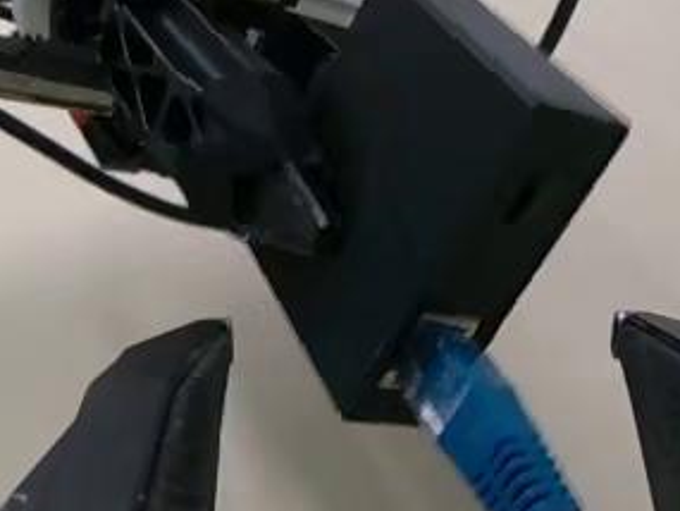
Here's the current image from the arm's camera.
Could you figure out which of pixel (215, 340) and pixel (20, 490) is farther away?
pixel (215, 340)

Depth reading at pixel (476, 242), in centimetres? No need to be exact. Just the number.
14

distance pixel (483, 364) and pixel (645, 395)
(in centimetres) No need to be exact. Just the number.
5

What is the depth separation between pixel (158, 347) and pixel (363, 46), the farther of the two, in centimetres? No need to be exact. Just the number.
7

